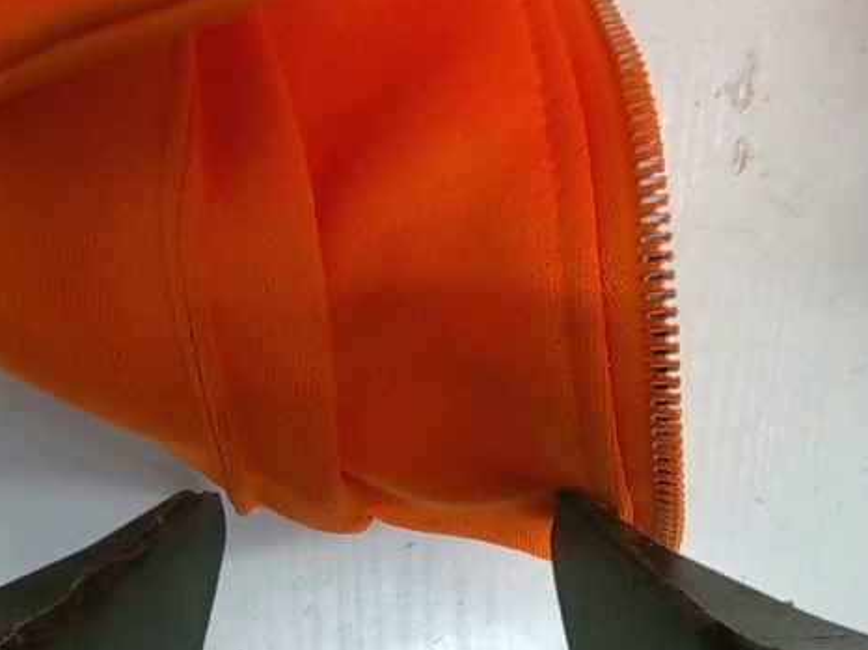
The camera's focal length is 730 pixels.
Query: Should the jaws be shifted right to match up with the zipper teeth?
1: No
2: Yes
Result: 2
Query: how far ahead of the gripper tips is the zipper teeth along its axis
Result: 6 mm.
